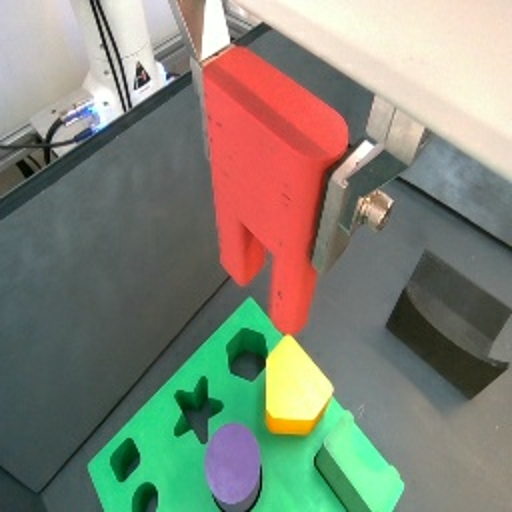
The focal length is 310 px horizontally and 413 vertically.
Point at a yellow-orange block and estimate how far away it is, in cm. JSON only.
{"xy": [297, 393], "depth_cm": 30.1}
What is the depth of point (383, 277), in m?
0.48
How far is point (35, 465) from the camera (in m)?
0.35
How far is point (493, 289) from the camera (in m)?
0.47
